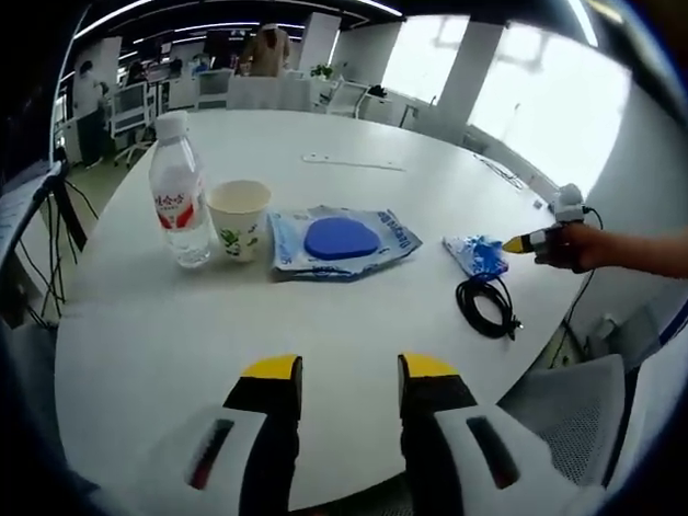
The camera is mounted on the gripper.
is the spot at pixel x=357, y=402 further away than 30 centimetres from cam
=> No
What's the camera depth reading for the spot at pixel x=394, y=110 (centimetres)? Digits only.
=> 333.7
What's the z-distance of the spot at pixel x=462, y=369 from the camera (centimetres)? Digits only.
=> 22.7
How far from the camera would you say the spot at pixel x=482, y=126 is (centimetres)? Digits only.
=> 217.9
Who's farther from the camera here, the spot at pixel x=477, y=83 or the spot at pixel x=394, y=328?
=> spot at pixel x=477, y=83
